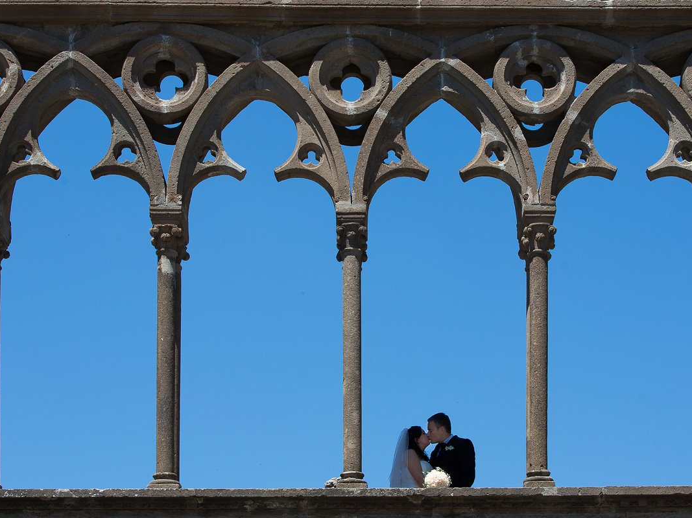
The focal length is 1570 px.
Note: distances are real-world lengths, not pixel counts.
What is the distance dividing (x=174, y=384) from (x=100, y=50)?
3109mm

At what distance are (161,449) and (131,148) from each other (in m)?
2.66

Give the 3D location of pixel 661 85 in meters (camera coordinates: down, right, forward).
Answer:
(-1.51, 2.75, 13.70)

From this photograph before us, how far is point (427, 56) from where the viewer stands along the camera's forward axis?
45.3ft

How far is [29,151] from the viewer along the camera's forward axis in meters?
13.5

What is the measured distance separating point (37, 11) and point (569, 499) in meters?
6.20

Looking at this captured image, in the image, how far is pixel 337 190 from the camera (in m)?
13.3

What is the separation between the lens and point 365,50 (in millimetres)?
13765

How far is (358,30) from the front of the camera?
13804 mm

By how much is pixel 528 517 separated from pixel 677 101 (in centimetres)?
397

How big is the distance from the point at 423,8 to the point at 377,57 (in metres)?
0.59

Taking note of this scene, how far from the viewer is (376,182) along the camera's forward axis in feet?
44.0

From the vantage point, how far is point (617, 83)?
541 inches

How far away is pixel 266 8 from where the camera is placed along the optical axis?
13723 millimetres

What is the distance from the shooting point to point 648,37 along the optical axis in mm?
13915

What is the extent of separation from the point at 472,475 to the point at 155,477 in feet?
8.32

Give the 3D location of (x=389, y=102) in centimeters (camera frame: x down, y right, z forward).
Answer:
(-135, 38, 1358)

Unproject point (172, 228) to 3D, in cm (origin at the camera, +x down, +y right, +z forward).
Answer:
(-26, -145, 1316)
